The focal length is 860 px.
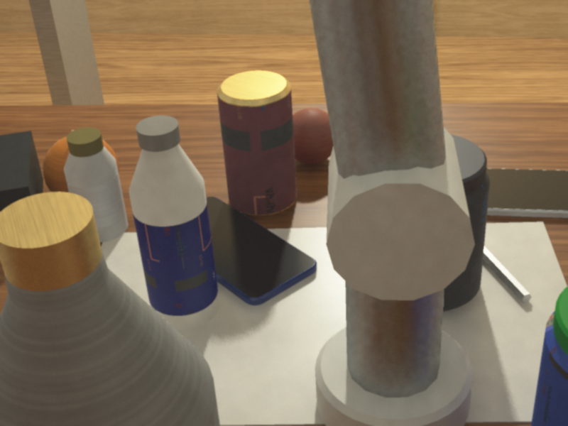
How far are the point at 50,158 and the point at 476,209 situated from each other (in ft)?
1.33

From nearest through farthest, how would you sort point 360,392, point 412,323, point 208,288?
point 412,323, point 360,392, point 208,288

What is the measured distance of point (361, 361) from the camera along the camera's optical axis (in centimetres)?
55.8

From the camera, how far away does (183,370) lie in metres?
0.29

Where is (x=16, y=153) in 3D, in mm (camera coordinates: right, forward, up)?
(-254, 821, 57)

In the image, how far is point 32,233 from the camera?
0.25m

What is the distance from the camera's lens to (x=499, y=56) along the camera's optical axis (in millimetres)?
2826

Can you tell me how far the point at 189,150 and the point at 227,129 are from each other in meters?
0.17

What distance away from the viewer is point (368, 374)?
0.56 meters

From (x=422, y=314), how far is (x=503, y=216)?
0.29m

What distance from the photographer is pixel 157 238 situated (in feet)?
2.08

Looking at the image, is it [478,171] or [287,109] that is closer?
[478,171]

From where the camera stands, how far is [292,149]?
0.79m

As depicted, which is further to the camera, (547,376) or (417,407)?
(417,407)

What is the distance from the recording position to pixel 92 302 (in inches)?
10.46

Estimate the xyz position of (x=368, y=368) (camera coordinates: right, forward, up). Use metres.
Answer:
(0.054, 0.556, -0.100)

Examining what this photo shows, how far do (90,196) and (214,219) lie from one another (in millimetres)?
113
